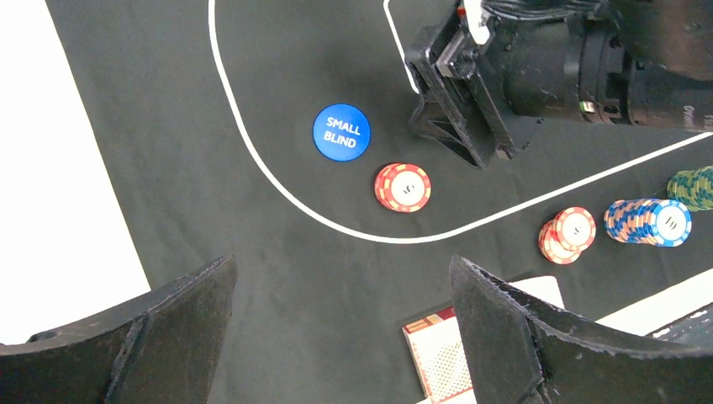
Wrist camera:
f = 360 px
Find the depth of the point at 664,226. Use centimeters.
around 30.1 centimeters
Estimate how far the point at 644,24 lies from the point at 94,108 in the physical scene. Use centimeters.
around 34.3 centimeters
Looking at this photo, is the point at 109,311 farther from the camera than the point at 303,271? (Y/N)
N
What distance separates the point at 678,206 from the camera? Use centimeters.
around 30.4 centimeters
Is it the point at 260,84 or the point at 644,24 that's closer to the camera?
the point at 644,24
What distance is the point at 94,108 from the camera at? Use centimeters.
around 28.1 centimeters
